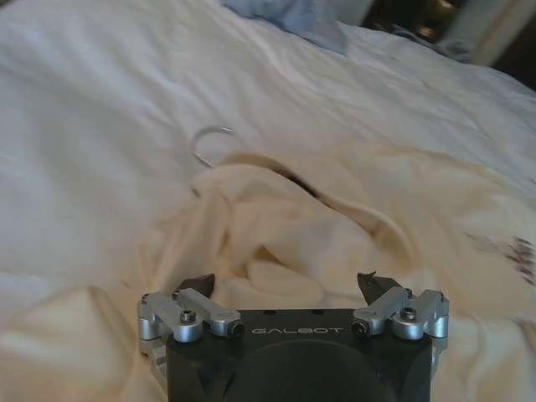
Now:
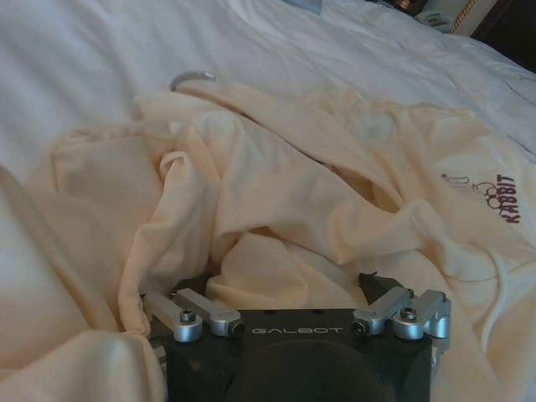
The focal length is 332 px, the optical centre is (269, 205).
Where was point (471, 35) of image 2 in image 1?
[493, 65]
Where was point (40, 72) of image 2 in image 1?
[126, 152]
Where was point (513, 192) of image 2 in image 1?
[529, 258]
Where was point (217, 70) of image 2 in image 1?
[261, 133]
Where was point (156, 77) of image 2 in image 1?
[212, 146]
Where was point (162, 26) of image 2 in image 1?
[213, 92]
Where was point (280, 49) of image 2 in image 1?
[313, 103]
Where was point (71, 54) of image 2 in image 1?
[146, 130]
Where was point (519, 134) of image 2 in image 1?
out of view
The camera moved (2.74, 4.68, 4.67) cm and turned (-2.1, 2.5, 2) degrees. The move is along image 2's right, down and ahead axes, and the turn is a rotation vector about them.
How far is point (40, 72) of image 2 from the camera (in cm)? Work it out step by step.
In image 1: (126, 152)
Lens distortion: small
With the camera's turn undone = (126, 152) rotated by (2.1, -2.5, -2) degrees = (105, 144)
Shift in y = 144 - 72 = 72 px
Pixels from centre = 144 - 205 = -61 px
Depth = (focal length * move down - pixels from centre * move ahead) / shift = (332 * 4.68 - (-61) * 4.67) / 72 = (1553.76 - (-284.87)) / 72 = 1838.63 / 72 = 25.5 cm
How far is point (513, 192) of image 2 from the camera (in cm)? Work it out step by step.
In image 1: (529, 258)
Lens distortion: small
With the camera's turn undone = (529, 258) rotated by (2.1, -2.5, -2) degrees = (507, 236)
Shift in y = 236 - 192 = 44 px
Pixels from centre = 236 - 205 = 31 px
Depth = (focal length * move down - pixels from centre * move ahead) / shift = (332 * 4.68 - 31 * 4.67) / 44 = (1553.76 - 144.77) / 44 = 1408.99 / 44 = 32.0 cm
